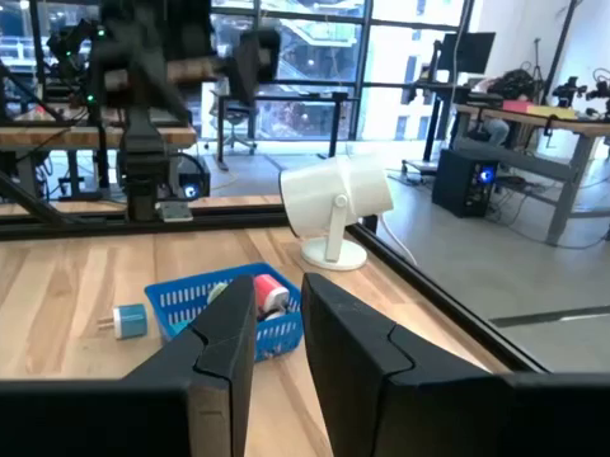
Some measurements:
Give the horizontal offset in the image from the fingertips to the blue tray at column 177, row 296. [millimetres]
About 88 mm left.
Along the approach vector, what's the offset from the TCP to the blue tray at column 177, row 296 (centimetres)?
30.5 cm forward.
